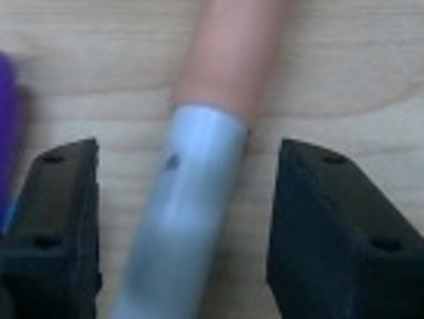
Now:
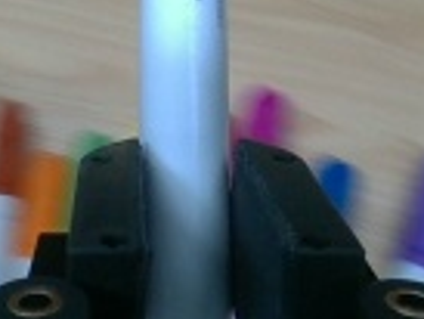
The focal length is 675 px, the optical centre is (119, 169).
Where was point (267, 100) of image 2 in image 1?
out of view
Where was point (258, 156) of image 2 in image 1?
on the gripper
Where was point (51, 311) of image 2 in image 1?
on the gripper
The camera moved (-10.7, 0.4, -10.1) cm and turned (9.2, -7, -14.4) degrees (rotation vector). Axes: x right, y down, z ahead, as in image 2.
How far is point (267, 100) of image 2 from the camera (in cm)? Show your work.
Match in image 1: out of view, so can't triangulate
Depth ≈ 25.8 cm
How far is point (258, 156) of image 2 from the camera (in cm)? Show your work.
Match in image 1: it moves with the camera, so can't triangulate
Depth ≈ 9.4 cm
